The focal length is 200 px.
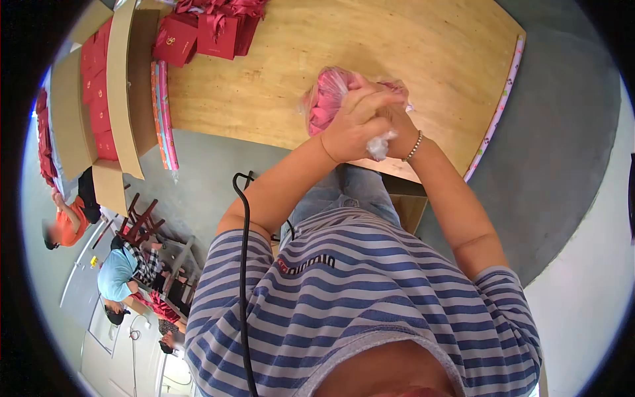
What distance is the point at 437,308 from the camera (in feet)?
0.52

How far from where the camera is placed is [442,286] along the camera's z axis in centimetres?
18.3

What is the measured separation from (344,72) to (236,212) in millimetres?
290

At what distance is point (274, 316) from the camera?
0.480 ft

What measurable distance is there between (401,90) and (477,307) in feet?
1.14

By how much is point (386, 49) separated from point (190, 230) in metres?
2.12

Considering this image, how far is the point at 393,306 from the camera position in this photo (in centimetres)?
15.8

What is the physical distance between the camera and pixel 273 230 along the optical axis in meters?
0.32

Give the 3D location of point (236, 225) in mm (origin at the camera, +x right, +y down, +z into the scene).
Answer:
(-158, 42, 294)

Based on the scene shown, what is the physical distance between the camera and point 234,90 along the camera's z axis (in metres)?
0.53

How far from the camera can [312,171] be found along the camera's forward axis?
0.998 ft

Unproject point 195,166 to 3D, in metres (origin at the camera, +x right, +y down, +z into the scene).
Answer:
(-1.051, -0.242, 1.242)

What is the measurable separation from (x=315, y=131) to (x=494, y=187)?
29.33 inches

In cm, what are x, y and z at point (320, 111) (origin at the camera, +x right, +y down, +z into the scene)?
(-2.9, -15.5, 33.9)

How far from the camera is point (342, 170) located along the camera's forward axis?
74.9 cm

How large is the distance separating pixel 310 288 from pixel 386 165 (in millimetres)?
623

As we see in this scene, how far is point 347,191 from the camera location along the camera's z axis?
712 millimetres
